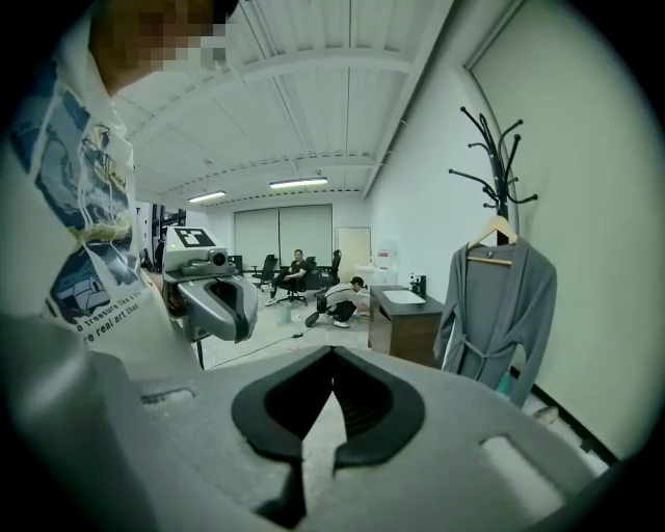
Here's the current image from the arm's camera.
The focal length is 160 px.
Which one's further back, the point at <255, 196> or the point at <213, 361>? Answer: point at <255, 196>
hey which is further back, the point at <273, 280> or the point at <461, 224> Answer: point at <273, 280>
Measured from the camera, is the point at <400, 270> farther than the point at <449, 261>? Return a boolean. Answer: true
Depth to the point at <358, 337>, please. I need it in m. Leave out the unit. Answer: 1.92
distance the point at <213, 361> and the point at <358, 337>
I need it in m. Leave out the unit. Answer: 1.72
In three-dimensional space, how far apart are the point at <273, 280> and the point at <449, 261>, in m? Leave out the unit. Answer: 2.80
